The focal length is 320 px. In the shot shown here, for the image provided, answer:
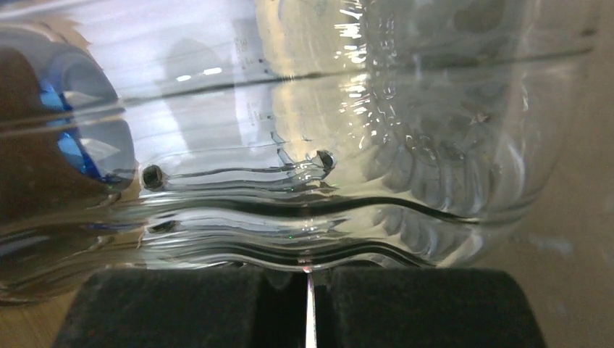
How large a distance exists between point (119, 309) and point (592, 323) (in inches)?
2.81

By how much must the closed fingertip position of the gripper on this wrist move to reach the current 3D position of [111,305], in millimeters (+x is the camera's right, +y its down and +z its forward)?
(-19, -2, -118)

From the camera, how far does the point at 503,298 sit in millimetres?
31

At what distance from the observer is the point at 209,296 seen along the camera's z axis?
0.032 m

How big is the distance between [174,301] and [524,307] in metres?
0.035

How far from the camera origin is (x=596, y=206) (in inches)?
1.91

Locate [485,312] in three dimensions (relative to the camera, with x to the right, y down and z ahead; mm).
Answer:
(17, 13, 31)

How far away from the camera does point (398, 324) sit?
0.099 feet

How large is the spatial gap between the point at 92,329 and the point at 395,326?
29 mm

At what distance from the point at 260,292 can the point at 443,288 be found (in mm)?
19

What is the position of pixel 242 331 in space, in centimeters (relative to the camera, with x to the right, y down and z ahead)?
(-0.7, 1.5, 3.0)

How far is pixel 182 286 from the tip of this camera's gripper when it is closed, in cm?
11.8

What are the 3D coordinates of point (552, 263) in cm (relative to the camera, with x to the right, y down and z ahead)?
(4.6, 1.6, 5.9)

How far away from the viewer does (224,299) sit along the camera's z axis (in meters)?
0.032

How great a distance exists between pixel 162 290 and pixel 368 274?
22mm

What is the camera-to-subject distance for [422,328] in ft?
0.098

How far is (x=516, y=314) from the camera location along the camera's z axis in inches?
1.20

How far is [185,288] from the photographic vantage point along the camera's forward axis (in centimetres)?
3.2

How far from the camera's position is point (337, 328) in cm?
3.3

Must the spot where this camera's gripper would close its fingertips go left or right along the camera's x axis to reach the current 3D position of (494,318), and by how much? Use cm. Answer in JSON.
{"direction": "right", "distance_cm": 1.9}
